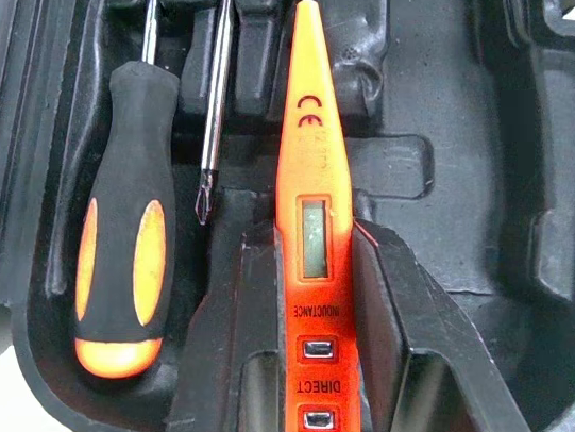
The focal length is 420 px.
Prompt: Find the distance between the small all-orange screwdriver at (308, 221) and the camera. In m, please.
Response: approximately 0.088 meters

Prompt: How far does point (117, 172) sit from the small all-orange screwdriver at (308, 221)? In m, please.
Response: approximately 0.051 meters

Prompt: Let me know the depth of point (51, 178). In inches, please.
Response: approximately 4.1 inches

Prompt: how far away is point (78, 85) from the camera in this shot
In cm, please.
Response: approximately 11.0 centimeters

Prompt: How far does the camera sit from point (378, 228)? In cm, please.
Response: approximately 9.0 centimeters

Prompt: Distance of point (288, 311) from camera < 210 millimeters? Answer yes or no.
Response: yes

